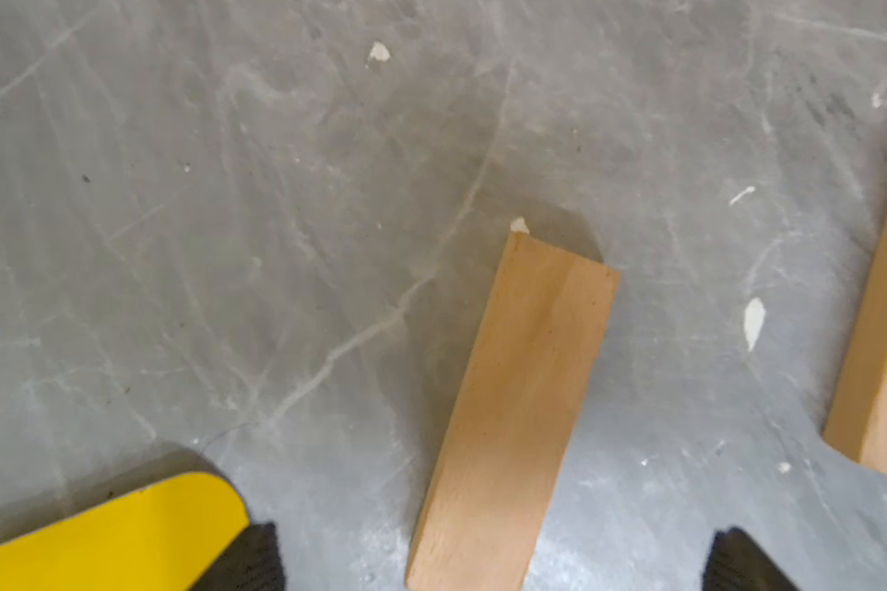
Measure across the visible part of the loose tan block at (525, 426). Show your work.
Real size ≈ 2.6 cm
Edges: (454, 403), (569, 440)
Size in pixels = √((569 - 454)² + (440 - 403)²) = 121 px
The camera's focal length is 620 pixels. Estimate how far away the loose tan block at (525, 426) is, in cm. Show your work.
Distance = focal length × real size / size in pixels = 620 × 2.6 / 121 = 13.3 cm
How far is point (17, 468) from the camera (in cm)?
14.1
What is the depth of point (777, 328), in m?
0.15
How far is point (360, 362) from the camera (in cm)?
14.4
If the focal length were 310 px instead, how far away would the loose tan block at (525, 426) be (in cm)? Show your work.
Distance = focal length × real size / size in pixels = 310 × 2.6 / 121 = 6.7 cm
